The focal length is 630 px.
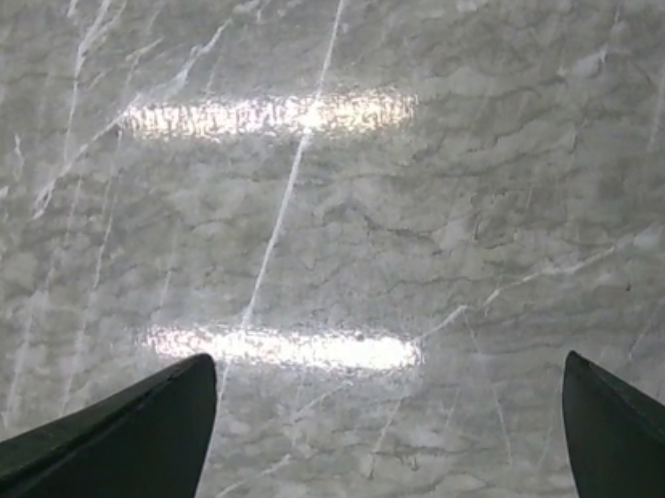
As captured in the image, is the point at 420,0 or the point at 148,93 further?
the point at 148,93

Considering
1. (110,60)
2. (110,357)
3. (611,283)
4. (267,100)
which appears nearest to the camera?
(611,283)

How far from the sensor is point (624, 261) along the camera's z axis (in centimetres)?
22.2

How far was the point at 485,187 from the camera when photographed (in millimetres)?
235

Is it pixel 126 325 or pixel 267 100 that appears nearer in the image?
pixel 267 100

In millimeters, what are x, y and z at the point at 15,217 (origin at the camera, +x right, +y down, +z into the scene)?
(-145, -14, 310)

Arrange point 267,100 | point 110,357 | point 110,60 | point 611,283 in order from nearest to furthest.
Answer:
point 611,283 < point 267,100 < point 110,60 < point 110,357

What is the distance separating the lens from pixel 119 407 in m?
0.111

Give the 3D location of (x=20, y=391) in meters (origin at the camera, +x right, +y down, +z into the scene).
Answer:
(-0.153, 0.071, 0.325)

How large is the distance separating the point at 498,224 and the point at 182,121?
137 millimetres

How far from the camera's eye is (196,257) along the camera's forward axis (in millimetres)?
281

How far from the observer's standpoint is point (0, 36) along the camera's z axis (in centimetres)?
29.7

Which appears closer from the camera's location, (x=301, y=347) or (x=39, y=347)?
(x=301, y=347)

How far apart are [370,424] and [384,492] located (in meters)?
0.032

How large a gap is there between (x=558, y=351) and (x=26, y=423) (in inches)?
10.27

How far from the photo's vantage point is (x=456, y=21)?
231 mm

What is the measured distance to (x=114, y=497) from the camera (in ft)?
0.333

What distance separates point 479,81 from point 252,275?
0.397 feet

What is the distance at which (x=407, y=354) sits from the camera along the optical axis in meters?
0.255

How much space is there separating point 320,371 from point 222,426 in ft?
0.186

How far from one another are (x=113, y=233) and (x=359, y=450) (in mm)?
145

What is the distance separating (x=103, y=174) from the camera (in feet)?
0.952

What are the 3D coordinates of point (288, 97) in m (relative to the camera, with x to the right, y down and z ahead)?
(-0.017, -0.059, 0.257)
